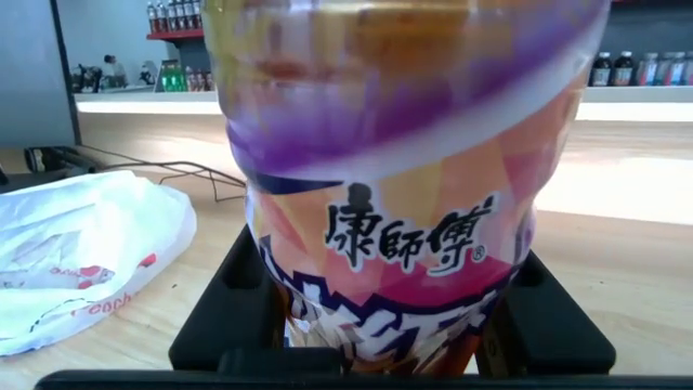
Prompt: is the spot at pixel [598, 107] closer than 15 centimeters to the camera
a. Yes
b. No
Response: b

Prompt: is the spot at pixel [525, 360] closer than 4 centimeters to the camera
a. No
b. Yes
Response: a

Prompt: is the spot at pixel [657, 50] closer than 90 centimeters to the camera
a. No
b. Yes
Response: a

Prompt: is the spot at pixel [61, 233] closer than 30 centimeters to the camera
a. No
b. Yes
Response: a

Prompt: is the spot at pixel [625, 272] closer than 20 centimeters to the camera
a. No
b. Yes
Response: a

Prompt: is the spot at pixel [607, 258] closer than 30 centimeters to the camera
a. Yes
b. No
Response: b

